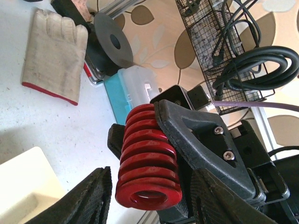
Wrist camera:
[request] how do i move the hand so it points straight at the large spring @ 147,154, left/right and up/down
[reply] 0.003 meters to the left; 0.016 meters up
